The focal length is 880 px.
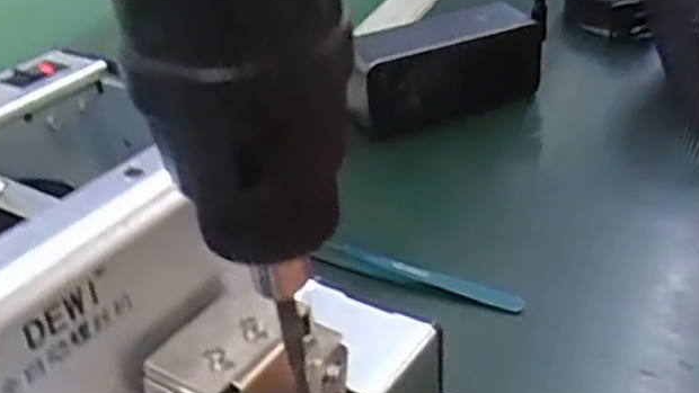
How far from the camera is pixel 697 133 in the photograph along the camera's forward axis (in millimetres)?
522

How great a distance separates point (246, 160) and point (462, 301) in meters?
0.31

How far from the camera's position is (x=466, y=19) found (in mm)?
578

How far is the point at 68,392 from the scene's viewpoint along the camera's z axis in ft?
0.86

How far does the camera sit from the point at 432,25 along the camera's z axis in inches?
22.40

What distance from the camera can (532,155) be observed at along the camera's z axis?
1.872 ft

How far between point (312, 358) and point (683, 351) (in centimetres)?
19.6

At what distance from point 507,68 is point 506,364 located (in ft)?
0.81

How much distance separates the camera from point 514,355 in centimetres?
39.3

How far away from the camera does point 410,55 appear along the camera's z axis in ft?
1.79

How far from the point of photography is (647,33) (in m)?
0.64

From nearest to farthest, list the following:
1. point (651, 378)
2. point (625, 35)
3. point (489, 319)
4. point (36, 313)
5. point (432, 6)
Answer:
point (36, 313), point (651, 378), point (489, 319), point (625, 35), point (432, 6)

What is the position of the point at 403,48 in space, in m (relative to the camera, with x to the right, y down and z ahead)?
(0.034, -0.093, 0.547)

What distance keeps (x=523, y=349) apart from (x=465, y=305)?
3.9cm

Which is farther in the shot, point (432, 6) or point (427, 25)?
point (432, 6)

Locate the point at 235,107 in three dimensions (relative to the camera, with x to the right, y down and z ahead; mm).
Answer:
(-16, -12, 121)

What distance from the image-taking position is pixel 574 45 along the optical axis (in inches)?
25.75

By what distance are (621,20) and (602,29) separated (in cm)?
1.6

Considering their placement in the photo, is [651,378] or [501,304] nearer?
[651,378]

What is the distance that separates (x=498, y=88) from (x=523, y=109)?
0.02m

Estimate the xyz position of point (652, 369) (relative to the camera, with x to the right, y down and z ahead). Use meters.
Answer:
(0.132, 0.076, 0.378)

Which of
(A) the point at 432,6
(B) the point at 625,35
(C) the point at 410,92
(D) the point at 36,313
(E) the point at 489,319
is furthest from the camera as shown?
(A) the point at 432,6

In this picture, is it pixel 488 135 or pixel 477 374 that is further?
pixel 488 135
